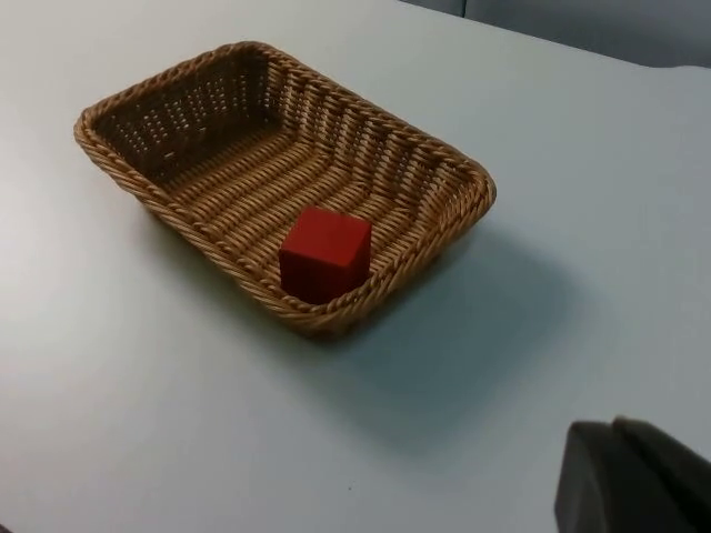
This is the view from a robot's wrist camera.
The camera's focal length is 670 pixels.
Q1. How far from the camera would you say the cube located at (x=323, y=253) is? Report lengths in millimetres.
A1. 431 millimetres.

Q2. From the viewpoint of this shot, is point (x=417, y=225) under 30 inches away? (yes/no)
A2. Yes.

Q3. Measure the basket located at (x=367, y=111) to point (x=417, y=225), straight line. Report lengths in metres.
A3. 0.10 metres.

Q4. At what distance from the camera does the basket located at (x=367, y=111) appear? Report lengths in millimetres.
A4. 547 millimetres.

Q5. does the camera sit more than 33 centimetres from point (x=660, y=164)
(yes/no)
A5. Yes.

